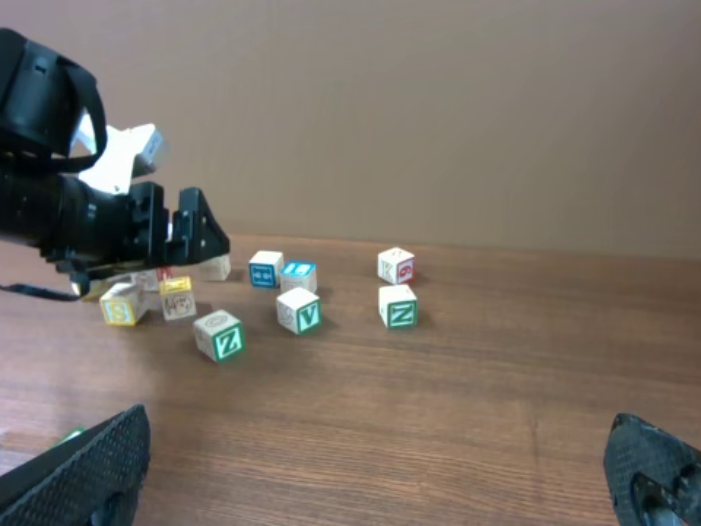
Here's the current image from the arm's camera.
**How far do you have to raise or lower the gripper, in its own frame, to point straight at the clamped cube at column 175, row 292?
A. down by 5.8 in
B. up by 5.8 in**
A

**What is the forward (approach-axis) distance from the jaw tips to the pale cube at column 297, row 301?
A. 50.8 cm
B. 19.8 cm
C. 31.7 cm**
C

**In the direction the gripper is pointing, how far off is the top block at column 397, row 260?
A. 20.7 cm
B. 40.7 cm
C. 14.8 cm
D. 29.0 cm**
B

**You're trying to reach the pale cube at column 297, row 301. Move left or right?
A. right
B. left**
B

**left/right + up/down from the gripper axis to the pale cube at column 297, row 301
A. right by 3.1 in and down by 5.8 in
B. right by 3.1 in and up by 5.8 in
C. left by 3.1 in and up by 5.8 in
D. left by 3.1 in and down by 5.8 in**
D

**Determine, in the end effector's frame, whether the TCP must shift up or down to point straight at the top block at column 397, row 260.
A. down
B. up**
A

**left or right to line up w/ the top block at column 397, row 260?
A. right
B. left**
A

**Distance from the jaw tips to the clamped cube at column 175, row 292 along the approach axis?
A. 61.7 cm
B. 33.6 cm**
B

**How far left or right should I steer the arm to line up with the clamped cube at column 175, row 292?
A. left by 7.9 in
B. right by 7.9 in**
A

